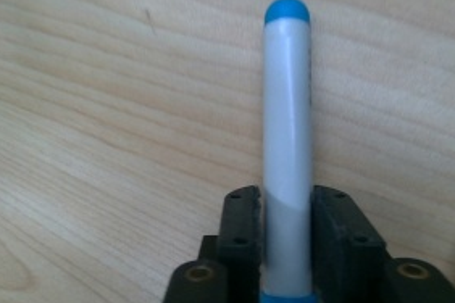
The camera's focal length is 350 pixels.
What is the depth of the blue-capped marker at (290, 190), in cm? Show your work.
True size: about 1.1 cm
Endpoints: (265, 190), (310, 190)
Size in pixels = 310 - 265 = 45 px
Distance = focal length * true size / size in pixels = 350 * 1.1 / 45 = 8.6 cm
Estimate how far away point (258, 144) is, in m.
0.12
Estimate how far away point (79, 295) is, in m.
0.12
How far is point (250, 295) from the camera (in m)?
0.07
